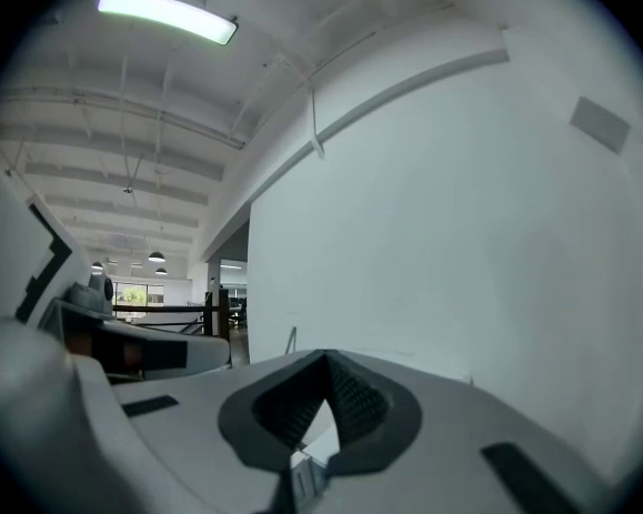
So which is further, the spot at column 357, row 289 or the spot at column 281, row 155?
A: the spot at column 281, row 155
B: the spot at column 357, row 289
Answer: A
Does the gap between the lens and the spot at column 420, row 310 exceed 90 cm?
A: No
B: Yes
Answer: A
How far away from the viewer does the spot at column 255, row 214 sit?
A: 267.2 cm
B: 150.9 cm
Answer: B
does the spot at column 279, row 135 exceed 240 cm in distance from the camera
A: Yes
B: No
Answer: B
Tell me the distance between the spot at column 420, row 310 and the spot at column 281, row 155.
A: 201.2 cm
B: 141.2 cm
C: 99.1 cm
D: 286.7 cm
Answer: B
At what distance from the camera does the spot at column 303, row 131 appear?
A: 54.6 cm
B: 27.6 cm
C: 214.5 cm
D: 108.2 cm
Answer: D
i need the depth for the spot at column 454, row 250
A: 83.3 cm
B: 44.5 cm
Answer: B
